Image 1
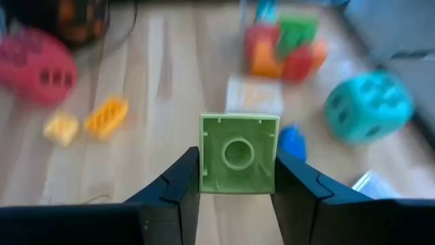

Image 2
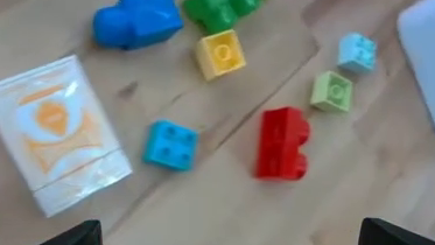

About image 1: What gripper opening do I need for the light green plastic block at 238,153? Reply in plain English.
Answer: It measures about 0.031 m.
